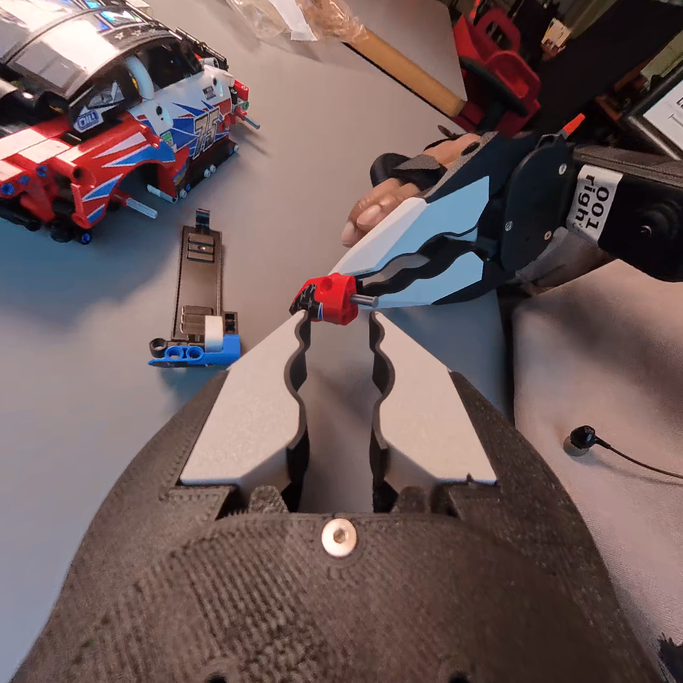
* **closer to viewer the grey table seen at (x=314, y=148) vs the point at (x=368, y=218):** point at (x=368, y=218)
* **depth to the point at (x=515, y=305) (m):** 0.310
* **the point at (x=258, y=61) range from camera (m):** 0.344
